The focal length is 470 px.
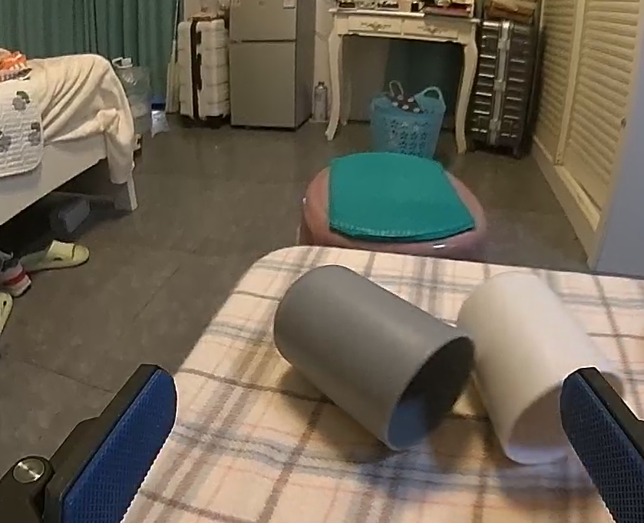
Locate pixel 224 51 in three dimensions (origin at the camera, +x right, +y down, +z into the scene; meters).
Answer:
(-0.579, -1.187, 2.486)

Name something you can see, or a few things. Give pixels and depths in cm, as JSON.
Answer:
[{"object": "grey cup", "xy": [369, 355], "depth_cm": 22.4}, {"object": "white cup", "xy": [529, 364], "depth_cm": 21.0}]

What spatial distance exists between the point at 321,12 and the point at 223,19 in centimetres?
57.2

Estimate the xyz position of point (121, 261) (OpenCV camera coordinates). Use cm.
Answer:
(-63.1, 0.6, 139.5)

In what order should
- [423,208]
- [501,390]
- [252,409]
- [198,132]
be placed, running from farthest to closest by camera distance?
[198,132] → [423,208] → [252,409] → [501,390]

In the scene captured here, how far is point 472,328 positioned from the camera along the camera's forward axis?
0.260 m

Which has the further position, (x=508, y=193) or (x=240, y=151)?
(x=240, y=151)

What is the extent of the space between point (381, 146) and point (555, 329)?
1.890m

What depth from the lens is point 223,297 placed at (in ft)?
4.117

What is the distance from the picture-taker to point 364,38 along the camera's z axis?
2.432 meters

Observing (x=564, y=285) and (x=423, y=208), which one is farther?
(x=423, y=208)

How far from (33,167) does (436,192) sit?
1.073 metres

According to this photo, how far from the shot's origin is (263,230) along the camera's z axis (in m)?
1.595

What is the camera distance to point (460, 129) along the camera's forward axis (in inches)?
90.96

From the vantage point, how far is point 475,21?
2.005 meters

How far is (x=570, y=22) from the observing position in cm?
169.0

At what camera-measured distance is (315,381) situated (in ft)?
0.833

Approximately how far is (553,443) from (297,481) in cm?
13.9
